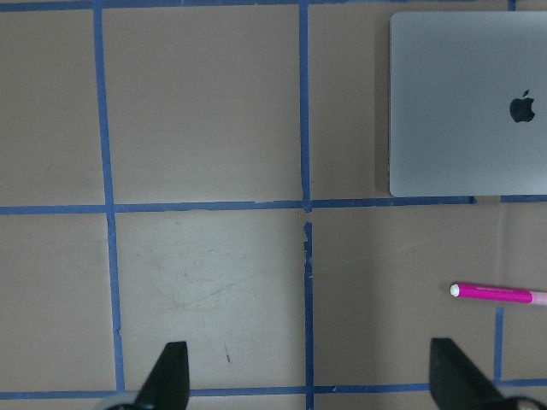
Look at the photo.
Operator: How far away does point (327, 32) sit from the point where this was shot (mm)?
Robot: 466mm
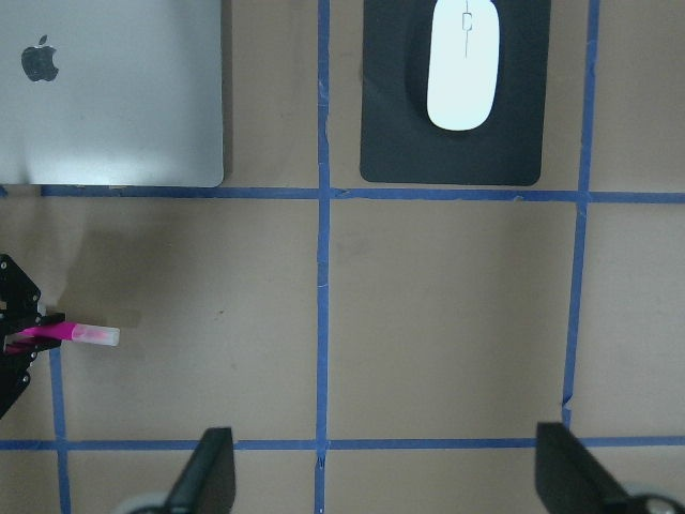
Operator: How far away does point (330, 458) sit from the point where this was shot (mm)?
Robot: 485mm
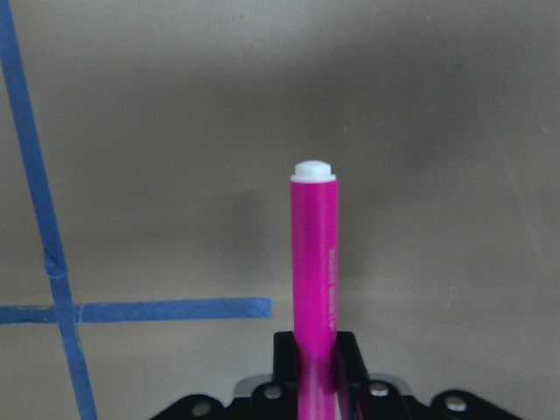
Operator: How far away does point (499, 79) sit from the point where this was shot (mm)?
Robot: 150mm
